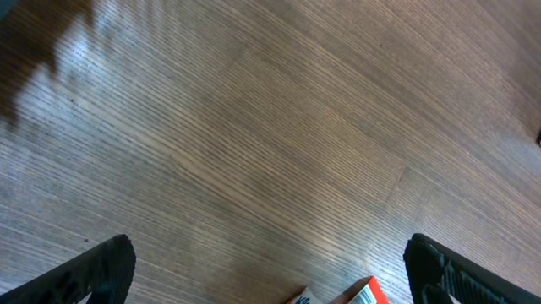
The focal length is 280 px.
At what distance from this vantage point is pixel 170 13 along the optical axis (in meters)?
0.179

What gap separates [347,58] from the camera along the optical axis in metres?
0.219

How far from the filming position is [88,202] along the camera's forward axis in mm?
161

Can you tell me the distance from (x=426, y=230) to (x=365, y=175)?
80 mm

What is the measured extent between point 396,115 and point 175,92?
17.7 centimetres

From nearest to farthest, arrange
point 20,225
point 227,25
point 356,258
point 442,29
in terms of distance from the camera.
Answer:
1. point 20,225
2. point 227,25
3. point 356,258
4. point 442,29

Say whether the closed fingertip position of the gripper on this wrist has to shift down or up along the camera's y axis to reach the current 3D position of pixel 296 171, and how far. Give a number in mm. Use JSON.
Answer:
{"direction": "up", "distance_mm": 20}

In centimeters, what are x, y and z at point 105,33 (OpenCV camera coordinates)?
(-10.2, -7.3, 16.7)

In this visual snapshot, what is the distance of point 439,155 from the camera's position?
24.6 centimetres

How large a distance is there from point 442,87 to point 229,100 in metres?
0.197

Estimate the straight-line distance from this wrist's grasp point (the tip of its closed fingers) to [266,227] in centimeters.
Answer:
10.1

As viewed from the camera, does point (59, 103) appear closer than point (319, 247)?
Yes

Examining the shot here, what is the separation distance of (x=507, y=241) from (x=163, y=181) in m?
0.324

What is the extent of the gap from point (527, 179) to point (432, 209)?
0.129 meters

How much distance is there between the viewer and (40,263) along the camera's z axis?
0.503 feet

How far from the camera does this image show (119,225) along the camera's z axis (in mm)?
166

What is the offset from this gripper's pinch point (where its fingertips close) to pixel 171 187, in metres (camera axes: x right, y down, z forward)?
(-0.063, -0.011, 0.081)

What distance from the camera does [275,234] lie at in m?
0.196

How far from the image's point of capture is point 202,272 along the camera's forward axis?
0.590 feet

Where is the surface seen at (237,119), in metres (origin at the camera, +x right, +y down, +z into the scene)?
(-0.024, -0.023, 0.190)

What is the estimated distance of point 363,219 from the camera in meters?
0.219

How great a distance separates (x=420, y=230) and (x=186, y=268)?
0.194m

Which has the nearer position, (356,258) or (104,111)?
(104,111)

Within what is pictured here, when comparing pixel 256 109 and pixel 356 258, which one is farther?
pixel 356 258

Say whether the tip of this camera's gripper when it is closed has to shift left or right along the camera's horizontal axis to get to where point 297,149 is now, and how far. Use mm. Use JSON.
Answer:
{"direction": "right", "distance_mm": 20}

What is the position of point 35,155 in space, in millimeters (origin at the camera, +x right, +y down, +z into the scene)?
(-134, 2, 154)

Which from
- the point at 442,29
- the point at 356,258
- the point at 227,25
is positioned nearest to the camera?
the point at 227,25
